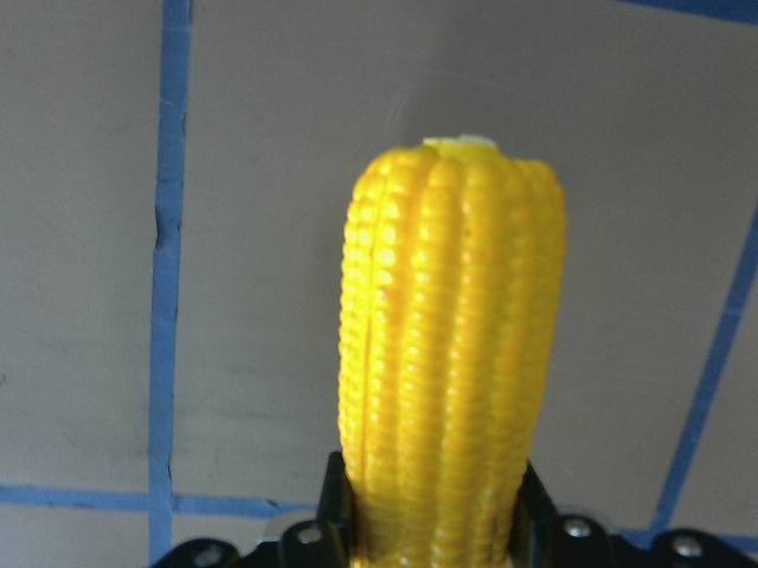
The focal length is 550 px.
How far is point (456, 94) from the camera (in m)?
0.207
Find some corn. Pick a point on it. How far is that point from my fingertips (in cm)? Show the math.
Where the fingertips would meet: pixel (424, 482), depth ≈ 16.0 cm
Corn: pixel (456, 225), depth ≈ 10.6 cm
Ahead = object depth - fingertip depth = 10.6 - 16.0 = -5.4 cm
Right of the fingertips ≈ 0.2 cm
Down from the fingertips ≈ -7.0 cm
Total distance = √(ahead² + right² + down²) = √((-5.4)² + 0.2² + (-7.0)²) = 8.8 cm
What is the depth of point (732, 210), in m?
0.226
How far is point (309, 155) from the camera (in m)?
0.211
